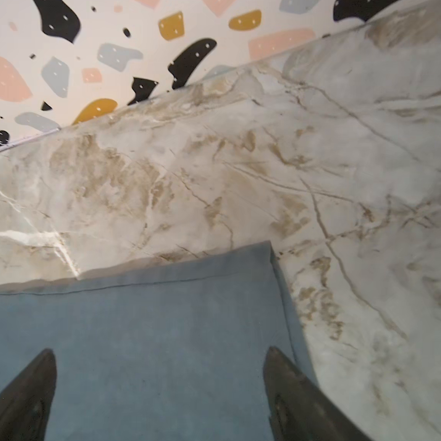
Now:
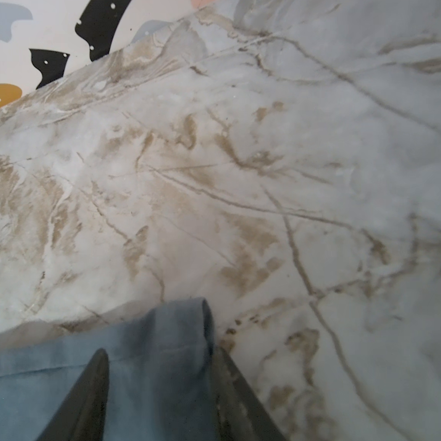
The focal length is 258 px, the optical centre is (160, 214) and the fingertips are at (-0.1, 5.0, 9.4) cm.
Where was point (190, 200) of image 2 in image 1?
[250, 182]
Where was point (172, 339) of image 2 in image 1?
[249, 263]
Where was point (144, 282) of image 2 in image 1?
[219, 230]
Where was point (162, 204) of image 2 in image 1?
[231, 184]
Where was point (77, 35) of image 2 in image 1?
[168, 71]
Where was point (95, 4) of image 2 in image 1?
[186, 52]
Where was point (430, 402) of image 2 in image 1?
[392, 293]
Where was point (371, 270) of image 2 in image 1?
[363, 225]
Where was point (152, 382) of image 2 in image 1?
[236, 287]
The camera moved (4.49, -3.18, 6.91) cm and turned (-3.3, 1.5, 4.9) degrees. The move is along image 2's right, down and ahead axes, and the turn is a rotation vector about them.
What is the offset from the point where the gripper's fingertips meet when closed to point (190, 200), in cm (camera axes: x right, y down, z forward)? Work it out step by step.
In image 1: (250, 182)
Lens distortion: small
Corrected for the turn = (250, 182) rotated by (3.3, -1.5, -4.9) degrees = (240, 160)
Disparity in x = 240 - 190 = 50 px
Pixels from centre = 240 - 160 = 80 px
Depth = (focal length * move right - pixels from centre * move ahead) / disparity = (258 * 4.49 - 80 * 6.91) / 50 = (1158.42 - 552.8) / 50 = 605.62 / 50 = 12.1 cm
Right of the camera = (x - centre x) * depth / focal length = (190 - 160) * 12.1 / 258 = 1.4 cm
Down from the camera = (y - centre y) * depth / focal length = (200 - 214) * 12.1 / 258 = -0.7 cm
From the fingertips = (right, down, depth) - fingertips = (1.4, -0.7, 12.1) - (-0.1, 5.0, 9.4) = (1.5, -5.7, 2.7) cm
Between the fingers? no
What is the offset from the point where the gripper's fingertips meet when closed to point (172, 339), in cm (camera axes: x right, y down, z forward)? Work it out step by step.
In image 1: (249, 263)
Lens distortion: small
Corrected for the turn = (249, 263) rotated by (3.3, -1.5, -4.9) degrees = (244, 240)
Disparity in y = 240 - 339 = -99 px
Pixels from centre = 240 - 214 = 26 px
Depth = (focal length * move down - pixels from centre * move ahead) / disparity = (258 * (-3.18) - 26 * 6.91) / (-99) = (-820.44 - 179.66) / (-99) = -1000.1 / (-99) = 10.1 cm
Right of the camera ≈ 0.5 cm
Down from the camera ≈ 4.6 cm
From the fingertips = (right, down, depth) - fingertips = (0.5, 4.6, 10.1) - (-0.1, 5.0, 9.4) = (0.6, -0.4, 0.7) cm
Between the fingers? maybe
